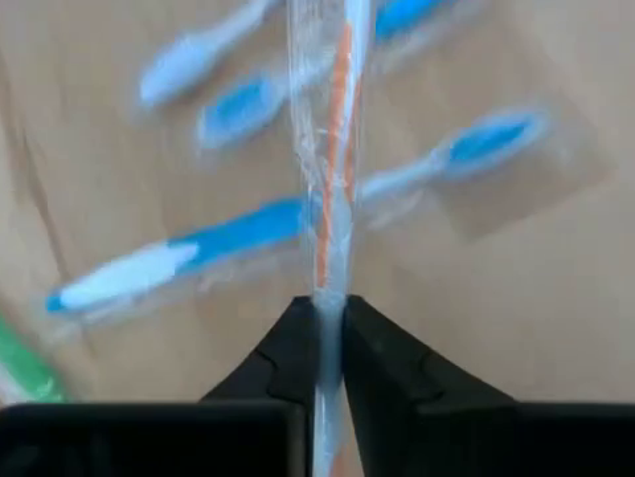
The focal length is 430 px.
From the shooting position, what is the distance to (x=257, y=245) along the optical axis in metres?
0.15

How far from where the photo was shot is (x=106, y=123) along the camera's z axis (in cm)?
17.5

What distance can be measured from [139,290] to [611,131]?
0.554 ft

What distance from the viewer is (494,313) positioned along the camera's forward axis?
13.7 cm

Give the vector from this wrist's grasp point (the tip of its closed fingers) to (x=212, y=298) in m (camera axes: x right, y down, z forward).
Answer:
(-0.040, 0.003, 0.045)

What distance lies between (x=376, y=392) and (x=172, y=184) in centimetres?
12.4

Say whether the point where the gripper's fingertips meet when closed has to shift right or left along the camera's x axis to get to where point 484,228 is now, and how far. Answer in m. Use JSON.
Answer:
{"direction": "right", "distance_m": 0.052}

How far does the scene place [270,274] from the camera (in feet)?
0.50

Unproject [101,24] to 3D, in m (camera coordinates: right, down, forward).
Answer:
(-0.097, -0.096, 0.183)

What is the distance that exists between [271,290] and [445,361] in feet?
0.29

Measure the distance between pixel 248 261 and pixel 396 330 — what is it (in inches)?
3.20

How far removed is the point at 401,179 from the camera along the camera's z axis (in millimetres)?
148

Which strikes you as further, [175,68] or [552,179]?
[175,68]

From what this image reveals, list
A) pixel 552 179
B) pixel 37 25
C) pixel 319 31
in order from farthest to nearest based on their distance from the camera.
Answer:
1. pixel 37 25
2. pixel 319 31
3. pixel 552 179

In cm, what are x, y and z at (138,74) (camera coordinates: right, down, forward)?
(-7.7, -7.0, 17.5)

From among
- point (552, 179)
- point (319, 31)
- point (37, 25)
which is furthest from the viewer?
point (37, 25)

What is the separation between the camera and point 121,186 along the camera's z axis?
0.17 meters

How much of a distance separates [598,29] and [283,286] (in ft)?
0.44

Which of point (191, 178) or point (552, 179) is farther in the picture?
point (191, 178)

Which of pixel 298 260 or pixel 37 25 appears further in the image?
pixel 37 25

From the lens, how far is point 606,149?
139 millimetres

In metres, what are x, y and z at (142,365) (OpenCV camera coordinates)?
(-0.066, 0.048, 0.156)

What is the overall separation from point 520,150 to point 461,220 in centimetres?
2.9

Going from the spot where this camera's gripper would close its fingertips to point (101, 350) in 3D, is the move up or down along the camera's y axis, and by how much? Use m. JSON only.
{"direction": "down", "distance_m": 0.025}

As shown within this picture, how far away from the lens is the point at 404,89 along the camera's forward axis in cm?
15.3

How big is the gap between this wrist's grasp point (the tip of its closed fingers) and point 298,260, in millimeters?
43

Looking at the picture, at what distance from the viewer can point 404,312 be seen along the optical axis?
0.465 feet
